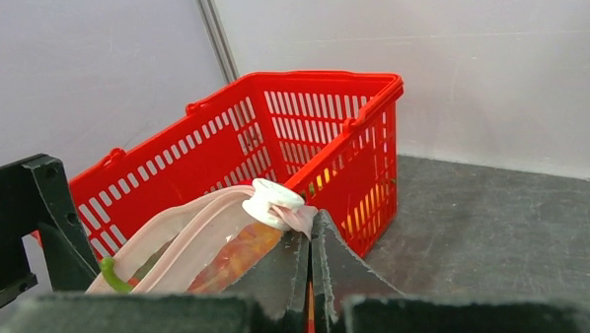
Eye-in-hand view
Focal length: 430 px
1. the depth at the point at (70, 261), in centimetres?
Depth: 28.1cm.
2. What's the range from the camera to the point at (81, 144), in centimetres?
85.7cm.
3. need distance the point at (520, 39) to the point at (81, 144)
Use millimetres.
About 813mm.
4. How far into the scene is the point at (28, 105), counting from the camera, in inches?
Roughly 30.7in.
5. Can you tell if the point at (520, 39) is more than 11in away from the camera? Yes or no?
Yes.
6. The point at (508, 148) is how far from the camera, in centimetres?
Looks like 74.7cm.
